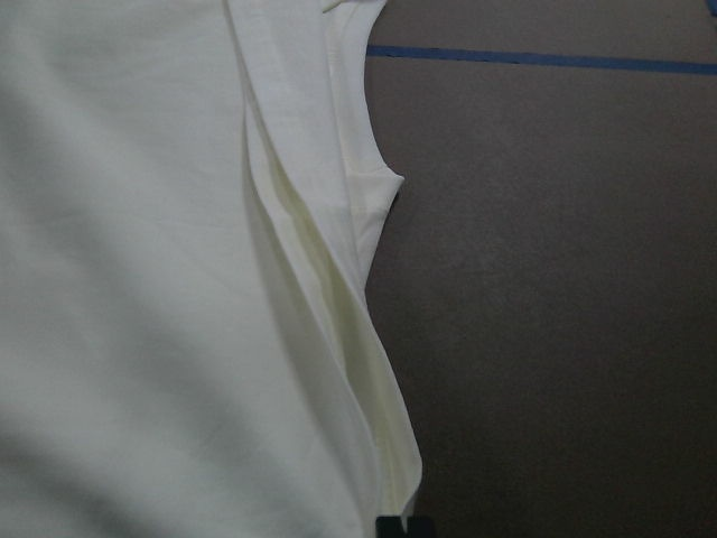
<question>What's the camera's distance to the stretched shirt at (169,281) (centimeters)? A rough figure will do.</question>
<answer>Depth: 24 centimeters.</answer>
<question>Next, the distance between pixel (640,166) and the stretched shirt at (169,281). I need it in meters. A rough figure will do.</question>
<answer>Estimated: 0.25 meters.</answer>
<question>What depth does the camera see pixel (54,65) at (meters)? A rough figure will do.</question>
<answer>That's 0.31 meters.</answer>
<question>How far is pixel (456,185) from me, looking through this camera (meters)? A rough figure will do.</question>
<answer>Approximately 0.27 meters.</answer>
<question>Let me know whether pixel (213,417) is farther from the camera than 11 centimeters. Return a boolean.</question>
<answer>True</answer>
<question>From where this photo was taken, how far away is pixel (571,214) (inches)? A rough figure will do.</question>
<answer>Somewhere near 10 inches.</answer>
